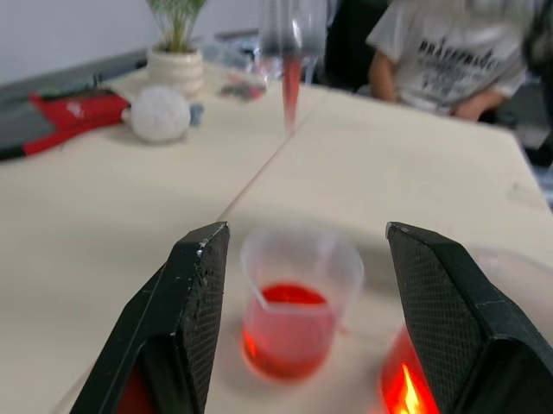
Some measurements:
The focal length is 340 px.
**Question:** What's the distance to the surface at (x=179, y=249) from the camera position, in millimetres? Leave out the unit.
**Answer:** 76

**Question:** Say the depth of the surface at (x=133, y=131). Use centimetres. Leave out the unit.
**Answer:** 48.9

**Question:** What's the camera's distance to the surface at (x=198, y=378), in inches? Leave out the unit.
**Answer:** 2.7

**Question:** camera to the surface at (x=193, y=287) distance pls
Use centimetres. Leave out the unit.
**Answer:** 6.7

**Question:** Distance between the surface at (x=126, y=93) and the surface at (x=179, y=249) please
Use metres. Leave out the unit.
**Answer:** 0.602

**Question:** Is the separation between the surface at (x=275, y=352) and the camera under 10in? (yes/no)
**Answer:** yes

